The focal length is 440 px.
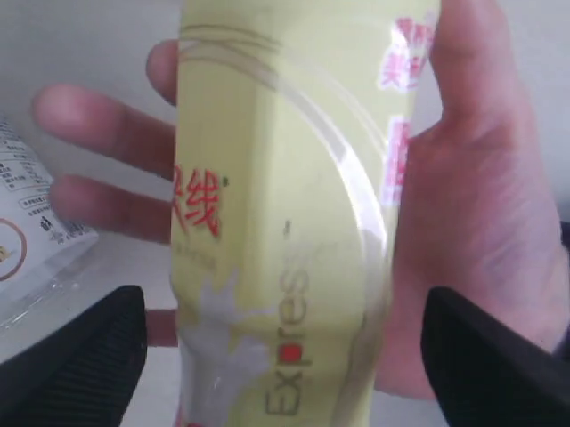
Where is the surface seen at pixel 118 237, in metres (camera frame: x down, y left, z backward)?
(0.024, 0.094, -0.253)

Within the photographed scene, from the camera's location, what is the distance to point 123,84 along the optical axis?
9.79 inches

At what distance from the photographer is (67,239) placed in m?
0.21

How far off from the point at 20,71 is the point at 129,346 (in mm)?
206

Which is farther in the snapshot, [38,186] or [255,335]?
[38,186]

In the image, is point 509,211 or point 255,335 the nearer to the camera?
point 255,335

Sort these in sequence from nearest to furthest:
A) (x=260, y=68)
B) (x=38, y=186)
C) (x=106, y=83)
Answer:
(x=260, y=68) < (x=38, y=186) < (x=106, y=83)

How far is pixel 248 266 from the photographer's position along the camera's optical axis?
8.3cm

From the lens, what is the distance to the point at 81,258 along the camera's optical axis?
9.93 inches

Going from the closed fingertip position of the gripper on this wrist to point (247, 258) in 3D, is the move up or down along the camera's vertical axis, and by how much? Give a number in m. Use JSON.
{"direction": "up", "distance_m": 0.020}

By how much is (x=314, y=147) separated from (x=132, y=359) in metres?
0.07

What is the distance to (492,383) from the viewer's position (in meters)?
0.09

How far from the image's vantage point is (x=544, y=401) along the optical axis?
0.07m

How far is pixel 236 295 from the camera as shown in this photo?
8.4 centimetres

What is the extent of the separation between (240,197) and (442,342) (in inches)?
2.52

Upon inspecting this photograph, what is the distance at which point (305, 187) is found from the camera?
0.263 feet

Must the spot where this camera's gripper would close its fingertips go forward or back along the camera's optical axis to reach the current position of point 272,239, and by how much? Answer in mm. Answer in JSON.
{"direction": "back", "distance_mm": 39}

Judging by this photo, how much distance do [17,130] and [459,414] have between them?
0.26 m

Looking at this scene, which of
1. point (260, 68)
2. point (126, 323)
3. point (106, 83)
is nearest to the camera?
point (260, 68)

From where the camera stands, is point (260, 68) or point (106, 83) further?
point (106, 83)

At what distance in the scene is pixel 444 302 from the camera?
0.350 feet

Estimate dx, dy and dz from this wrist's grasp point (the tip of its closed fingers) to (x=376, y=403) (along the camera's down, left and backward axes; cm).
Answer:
(9.1, -5.6, -14.4)

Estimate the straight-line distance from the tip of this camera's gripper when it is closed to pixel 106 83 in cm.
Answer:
18.8

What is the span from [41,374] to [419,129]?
0.742 feet

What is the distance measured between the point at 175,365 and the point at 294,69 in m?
0.23

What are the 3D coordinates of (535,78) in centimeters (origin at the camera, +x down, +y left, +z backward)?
(-6.8, -14.5, -25.5)

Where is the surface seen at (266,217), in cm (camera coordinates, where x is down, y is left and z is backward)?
(0.4, 0.3, -8.1)
